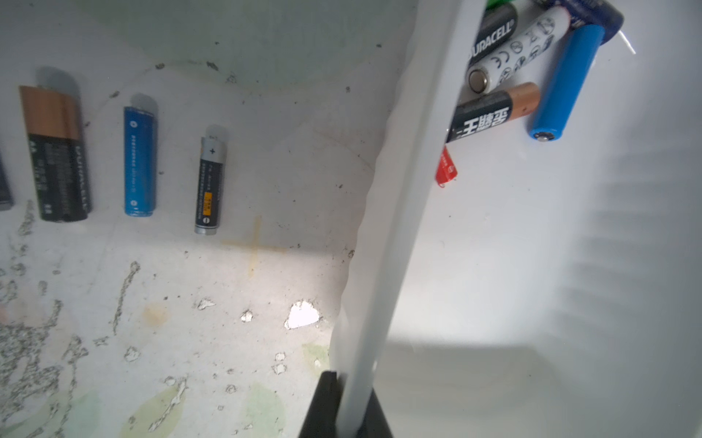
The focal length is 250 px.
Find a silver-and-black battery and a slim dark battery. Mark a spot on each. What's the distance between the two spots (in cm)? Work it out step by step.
Silver-and-black battery: pixel (213, 149), depth ≈ 11.3 cm
Slim dark battery: pixel (501, 107), depth ≈ 11.4 cm
Difference across the image ≈ 13.4 cm
Depth difference = 11.4 − 11.3 = 0.1 cm
Straight-line distance = √(difference across the image² + depth difference²) = √(13.4² + 0.1²) = 13.4 cm
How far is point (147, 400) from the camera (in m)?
0.146
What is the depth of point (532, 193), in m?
0.140
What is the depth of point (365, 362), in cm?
6.6
